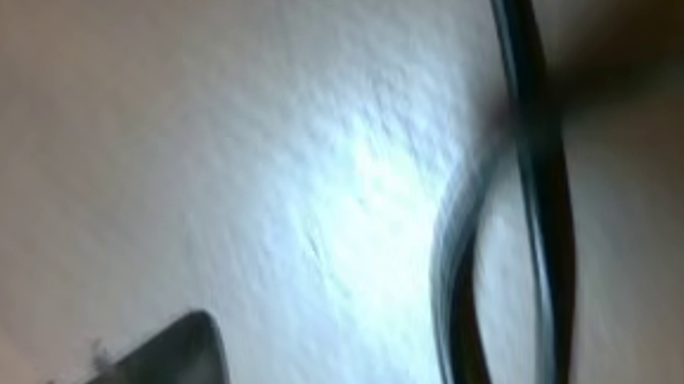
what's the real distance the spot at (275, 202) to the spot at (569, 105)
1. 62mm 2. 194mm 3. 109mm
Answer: 1. 62mm
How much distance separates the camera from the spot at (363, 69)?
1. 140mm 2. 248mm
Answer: 1. 140mm
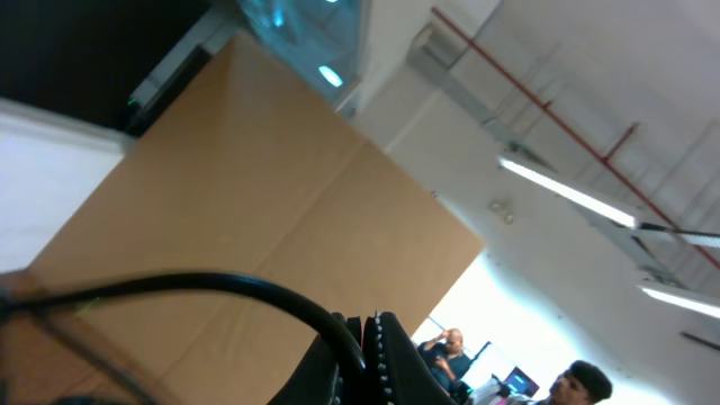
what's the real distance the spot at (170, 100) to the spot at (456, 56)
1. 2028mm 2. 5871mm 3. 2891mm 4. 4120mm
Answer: 3. 2891mm
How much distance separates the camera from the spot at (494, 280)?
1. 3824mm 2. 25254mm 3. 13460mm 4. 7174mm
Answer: 1. 3824mm
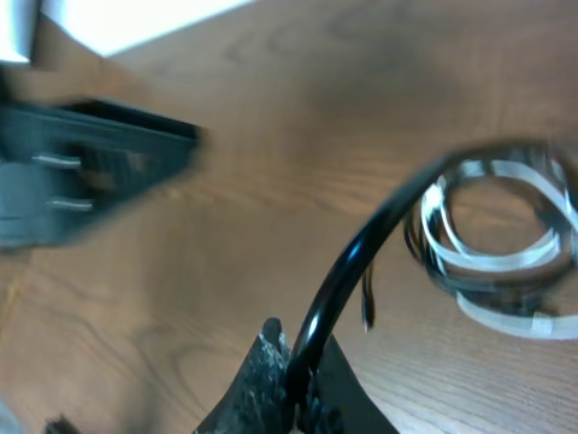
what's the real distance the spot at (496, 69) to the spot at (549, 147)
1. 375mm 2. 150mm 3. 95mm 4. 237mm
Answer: 3. 95mm
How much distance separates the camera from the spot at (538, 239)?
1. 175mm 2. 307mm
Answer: 2. 307mm
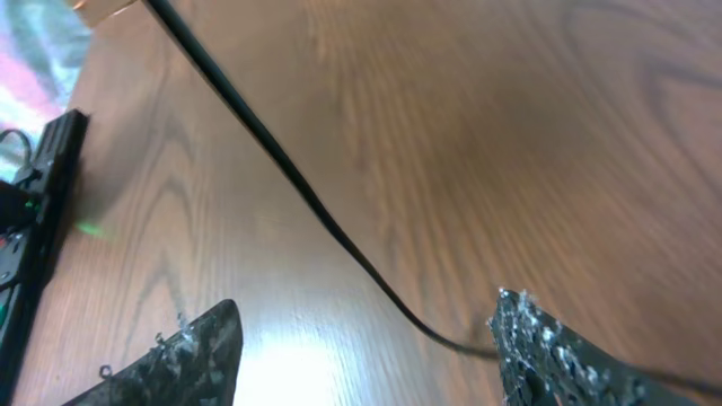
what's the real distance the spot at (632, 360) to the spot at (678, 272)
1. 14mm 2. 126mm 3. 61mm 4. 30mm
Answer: 3. 61mm
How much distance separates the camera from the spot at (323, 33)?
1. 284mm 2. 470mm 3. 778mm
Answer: 2. 470mm
